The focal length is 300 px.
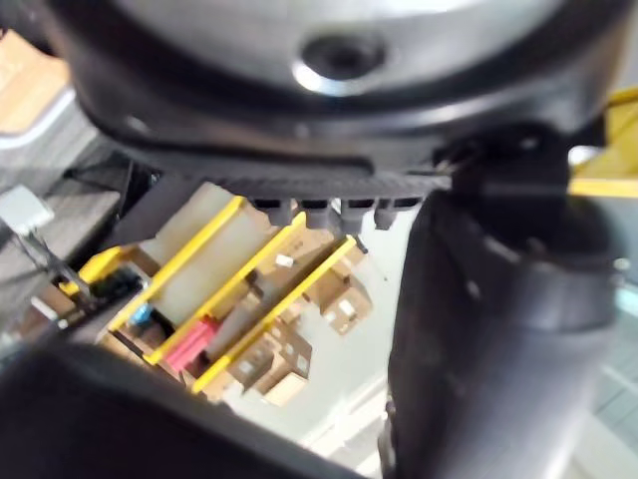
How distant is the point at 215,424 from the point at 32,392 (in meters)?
0.034

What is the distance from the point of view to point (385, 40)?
3.8 cm

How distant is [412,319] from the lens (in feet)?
0.176

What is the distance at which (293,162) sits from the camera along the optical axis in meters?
0.051

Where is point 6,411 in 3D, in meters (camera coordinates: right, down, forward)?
(-0.059, 0.028, 0.052)

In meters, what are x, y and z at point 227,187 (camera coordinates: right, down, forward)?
(-0.027, -0.018, 0.076)

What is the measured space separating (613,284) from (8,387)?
99 mm

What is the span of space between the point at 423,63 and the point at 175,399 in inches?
2.94

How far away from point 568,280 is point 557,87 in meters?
0.025

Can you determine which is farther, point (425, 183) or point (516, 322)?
point (425, 183)

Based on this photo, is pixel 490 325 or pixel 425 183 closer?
pixel 490 325

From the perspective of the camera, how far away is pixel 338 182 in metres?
0.063

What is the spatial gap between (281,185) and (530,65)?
5.4cm

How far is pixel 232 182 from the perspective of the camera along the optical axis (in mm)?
67

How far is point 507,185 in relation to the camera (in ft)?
0.143

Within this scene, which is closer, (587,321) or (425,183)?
(587,321)

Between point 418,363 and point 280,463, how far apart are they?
1.09 inches

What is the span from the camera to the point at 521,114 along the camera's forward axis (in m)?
0.042

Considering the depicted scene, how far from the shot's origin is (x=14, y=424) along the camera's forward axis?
0.052m

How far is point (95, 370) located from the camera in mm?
59

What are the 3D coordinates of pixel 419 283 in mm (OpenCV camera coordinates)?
(15, 5, 52)
